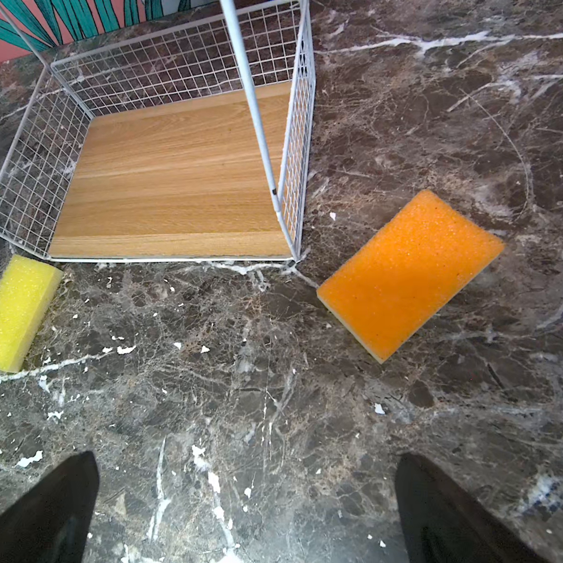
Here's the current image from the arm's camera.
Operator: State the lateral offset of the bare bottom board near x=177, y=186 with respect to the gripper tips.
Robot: 67 millimetres to the left.
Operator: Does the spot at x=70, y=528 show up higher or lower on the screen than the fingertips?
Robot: Lower.
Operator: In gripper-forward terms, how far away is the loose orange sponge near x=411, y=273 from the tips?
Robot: Around 156 millimetres.
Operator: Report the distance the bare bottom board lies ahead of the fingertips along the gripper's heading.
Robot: Around 292 millimetres.
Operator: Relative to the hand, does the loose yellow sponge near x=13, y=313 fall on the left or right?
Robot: Left.
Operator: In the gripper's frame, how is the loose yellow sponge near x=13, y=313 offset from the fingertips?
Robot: 252 millimetres to the left / 90 millimetres down / 245 millimetres forward.
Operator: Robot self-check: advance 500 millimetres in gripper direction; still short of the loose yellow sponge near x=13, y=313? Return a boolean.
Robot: False
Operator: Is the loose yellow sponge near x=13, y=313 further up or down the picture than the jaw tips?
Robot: Up.
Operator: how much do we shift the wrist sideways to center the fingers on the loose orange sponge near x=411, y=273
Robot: 129 millimetres to the right.
